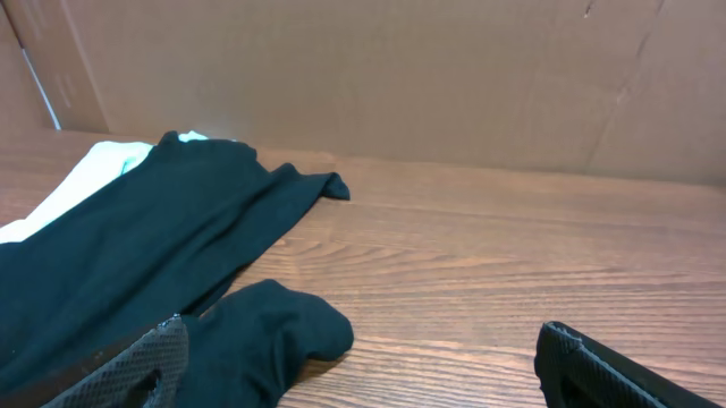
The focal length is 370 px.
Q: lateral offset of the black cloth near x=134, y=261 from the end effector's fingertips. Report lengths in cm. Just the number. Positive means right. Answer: -19.5
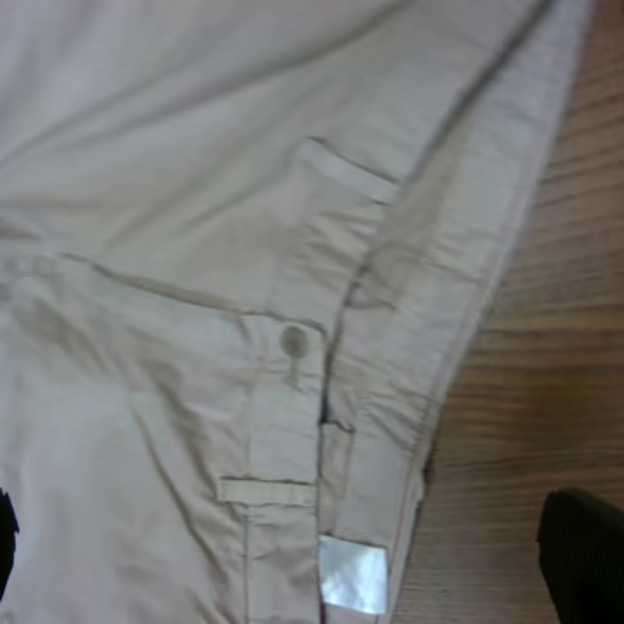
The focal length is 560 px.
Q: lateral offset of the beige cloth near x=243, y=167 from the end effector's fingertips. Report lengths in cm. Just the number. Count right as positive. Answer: -2.1
